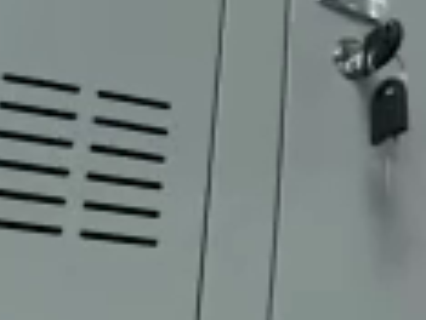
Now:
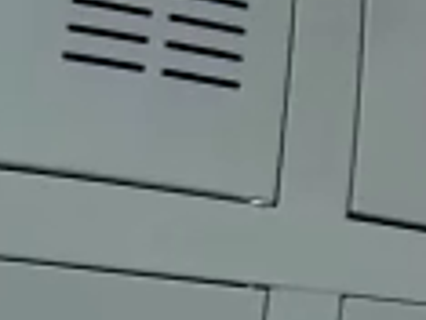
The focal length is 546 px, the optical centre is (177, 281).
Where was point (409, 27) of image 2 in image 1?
[327, 163]
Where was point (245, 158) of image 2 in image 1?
[163, 314]
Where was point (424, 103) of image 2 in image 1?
[340, 241]
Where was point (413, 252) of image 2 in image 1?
out of view
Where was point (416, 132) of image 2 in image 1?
[333, 271]
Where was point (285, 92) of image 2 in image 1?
[203, 245]
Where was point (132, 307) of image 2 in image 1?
out of view
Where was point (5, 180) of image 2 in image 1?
out of view
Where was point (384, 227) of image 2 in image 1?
out of view
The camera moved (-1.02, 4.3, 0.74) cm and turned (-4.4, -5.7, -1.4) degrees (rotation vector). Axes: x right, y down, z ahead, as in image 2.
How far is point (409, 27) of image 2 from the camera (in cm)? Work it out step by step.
Match in image 1: (327, 163)
Lens distortion: too large to triangulate
Estimated depth ≈ 21.4 cm
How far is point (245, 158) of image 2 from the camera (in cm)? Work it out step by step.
Match in image 1: (163, 314)
Lens distortion: small
With the camera's turn undone = (163, 314) rotated by (4.4, 5.7, 1.4) degrees = (217, 272)
Parallax in y = 272 − 158 = 114 px
Pixels from centre = 272 − 281 = -9 px
Depth = (focal length × move down − pixels from centre × move ahead) ÷ parallax = (546 × 4.3 − (-9) × 0.74) ÷ 114 = (2347.8 − (-6.66)) ÷ 114 = 2354.46 ÷ 114 = 20.7 cm
